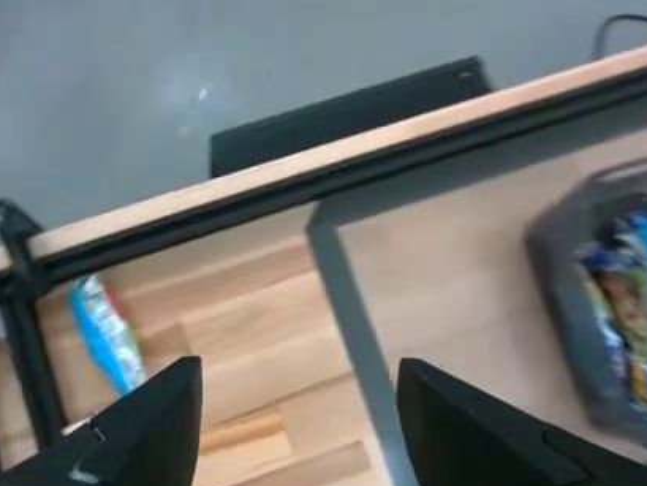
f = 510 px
* **jaw tips to the blue bar forward along the gripper's pointing direction:** 239 millimeters
* **the blue bar lateral offset from jaws:** 115 millimeters left
